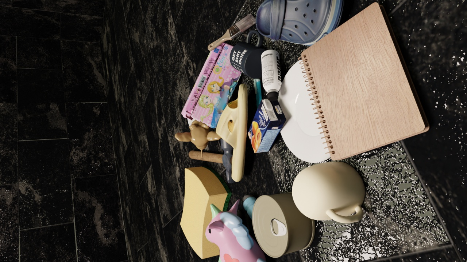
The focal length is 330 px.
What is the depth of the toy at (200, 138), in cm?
98.2
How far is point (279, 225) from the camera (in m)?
0.677
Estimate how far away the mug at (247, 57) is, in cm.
79.3
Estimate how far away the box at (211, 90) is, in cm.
93.0
